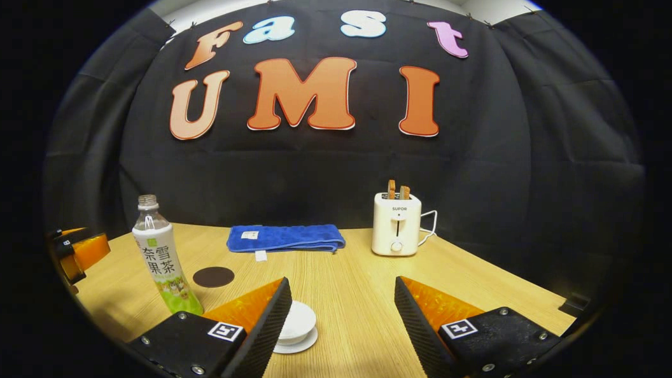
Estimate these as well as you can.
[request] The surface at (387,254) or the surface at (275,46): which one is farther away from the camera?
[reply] The surface at (275,46).
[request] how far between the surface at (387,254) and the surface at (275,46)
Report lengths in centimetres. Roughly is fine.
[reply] 96 cm.
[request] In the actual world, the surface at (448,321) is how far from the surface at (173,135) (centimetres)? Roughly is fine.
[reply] 96 cm.
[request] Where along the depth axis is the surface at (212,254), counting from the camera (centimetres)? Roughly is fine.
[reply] 46 cm.
